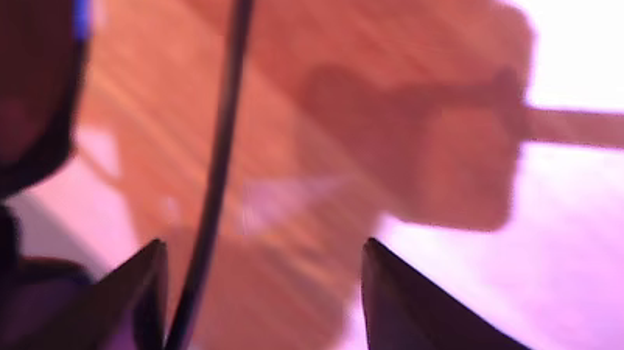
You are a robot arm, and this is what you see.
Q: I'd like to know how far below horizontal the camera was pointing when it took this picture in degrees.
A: About 70 deg
